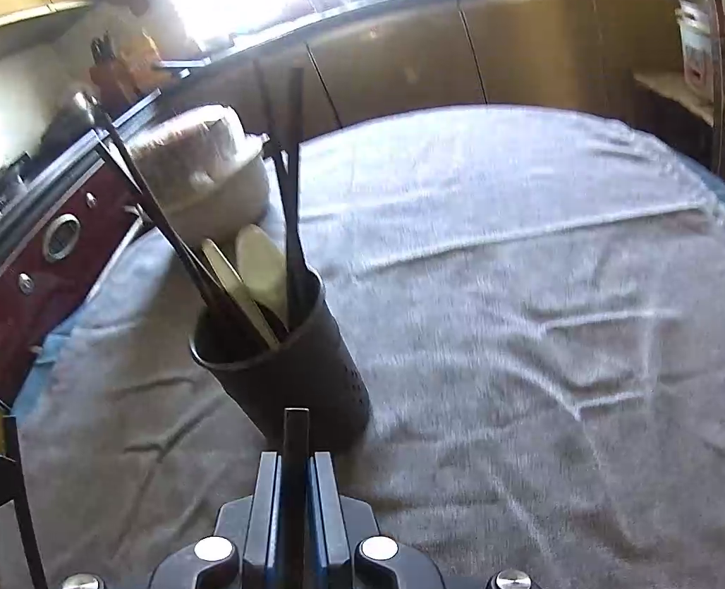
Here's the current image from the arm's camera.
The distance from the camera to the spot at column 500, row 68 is 106.7 centimeters.
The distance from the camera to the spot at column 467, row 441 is 24.7 centimeters.
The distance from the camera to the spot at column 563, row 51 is 101.5 centimeters.
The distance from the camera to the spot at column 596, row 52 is 100.3 centimeters.
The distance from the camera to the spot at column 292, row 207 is 22.9 centimeters.
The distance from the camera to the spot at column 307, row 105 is 112.7 centimeters.
